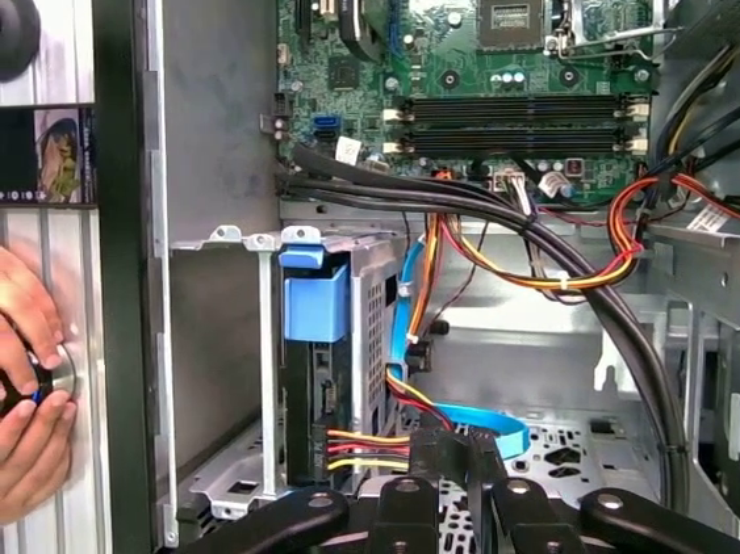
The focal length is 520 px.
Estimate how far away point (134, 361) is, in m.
0.214
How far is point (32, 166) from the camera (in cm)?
40.9
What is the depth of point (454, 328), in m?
0.368
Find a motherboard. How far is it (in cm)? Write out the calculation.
Position in the image: (422, 62)
Edge pixels: (277, 64), (651, 64)
Span in the image = 651 - 277 = 374 px
Physical span ≈ 24.3 cm
Distance = focal length × physical span / span in the image = 520 × 24.3 / 374 = 33.8 cm
